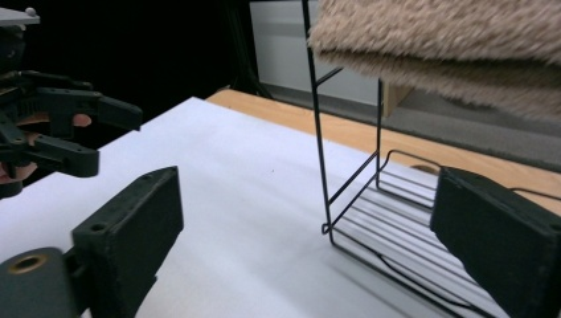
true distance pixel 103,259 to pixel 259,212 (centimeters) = 32.4
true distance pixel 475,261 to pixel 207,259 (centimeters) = 30.7
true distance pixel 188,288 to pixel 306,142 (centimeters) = 28.3
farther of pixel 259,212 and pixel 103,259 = pixel 259,212
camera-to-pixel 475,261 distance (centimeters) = 7.9
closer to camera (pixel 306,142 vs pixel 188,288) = pixel 188,288
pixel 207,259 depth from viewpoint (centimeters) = 33.8
